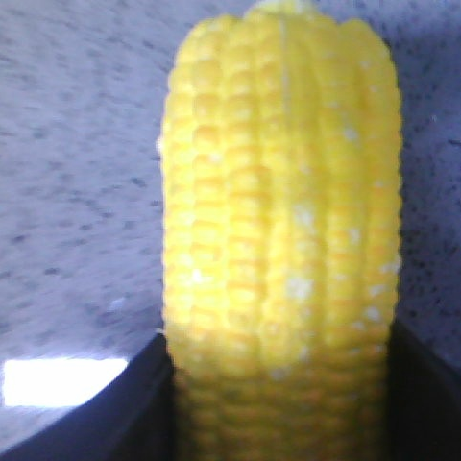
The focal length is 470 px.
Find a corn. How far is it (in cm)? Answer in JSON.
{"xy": [280, 139], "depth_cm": 8.0}
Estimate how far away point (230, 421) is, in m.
0.084
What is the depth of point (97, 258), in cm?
14.4
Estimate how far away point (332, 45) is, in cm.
8.4
